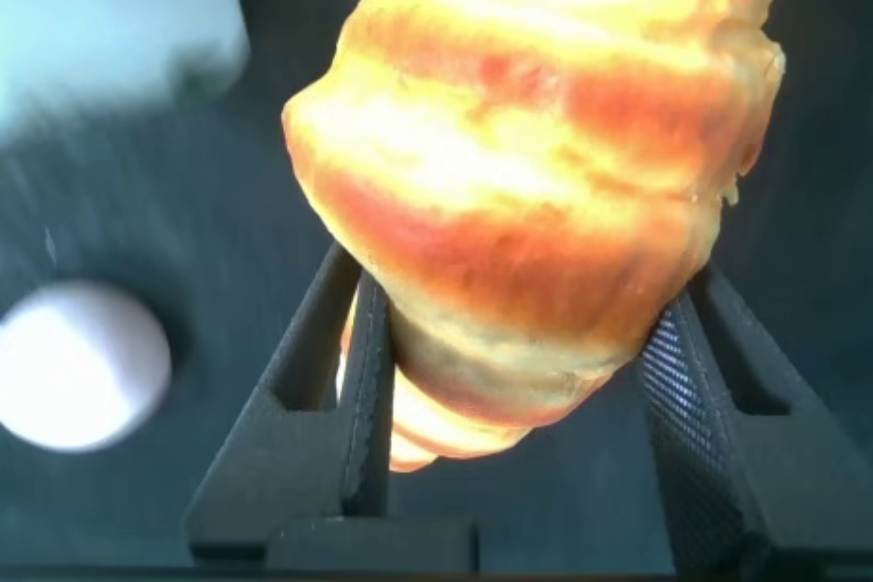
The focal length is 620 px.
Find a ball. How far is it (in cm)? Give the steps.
Position in the image: (80, 348)
Endpoints: (78, 282), (78, 450)
Span in pixels = 450 - 282 = 168 px
Actual span: about 7.1 cm
Distance = focal length * actual span / span in pixels = 620 * 7.1 / 168 = 26.2 cm
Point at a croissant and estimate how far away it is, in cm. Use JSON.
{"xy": [526, 129], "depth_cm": 7.5}
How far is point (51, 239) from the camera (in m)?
0.27
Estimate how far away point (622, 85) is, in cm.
7.3
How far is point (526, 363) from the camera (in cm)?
8.6
